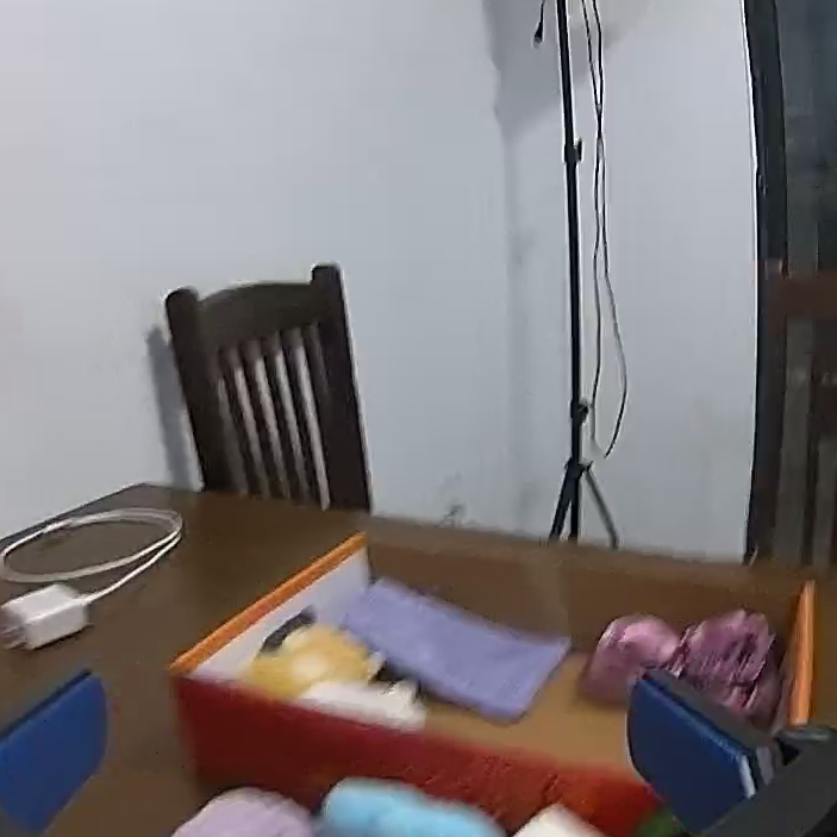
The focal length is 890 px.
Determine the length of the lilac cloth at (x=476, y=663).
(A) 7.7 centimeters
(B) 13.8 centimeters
B

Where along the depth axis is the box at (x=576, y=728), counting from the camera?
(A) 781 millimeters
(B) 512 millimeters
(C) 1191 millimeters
B

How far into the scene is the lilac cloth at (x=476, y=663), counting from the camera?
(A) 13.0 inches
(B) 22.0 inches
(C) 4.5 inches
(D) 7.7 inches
B

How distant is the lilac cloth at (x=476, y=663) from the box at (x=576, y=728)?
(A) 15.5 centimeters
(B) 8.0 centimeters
B

